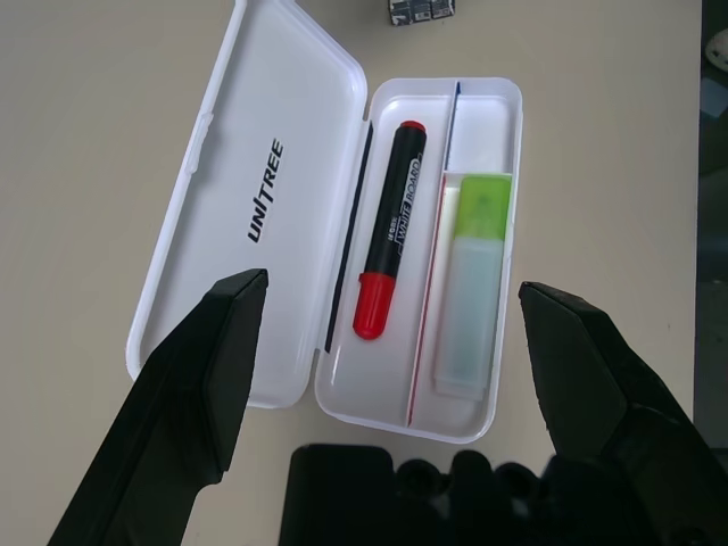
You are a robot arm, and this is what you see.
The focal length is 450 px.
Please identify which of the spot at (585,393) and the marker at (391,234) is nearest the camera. The spot at (585,393)
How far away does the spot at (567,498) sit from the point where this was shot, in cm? 6.1 cm
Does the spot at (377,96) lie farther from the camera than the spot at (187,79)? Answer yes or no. No
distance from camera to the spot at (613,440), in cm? 7.9 cm
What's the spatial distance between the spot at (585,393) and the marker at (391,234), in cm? 15.7 cm
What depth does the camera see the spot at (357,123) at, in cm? 26.4 cm
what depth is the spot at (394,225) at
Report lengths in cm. 23.9 cm
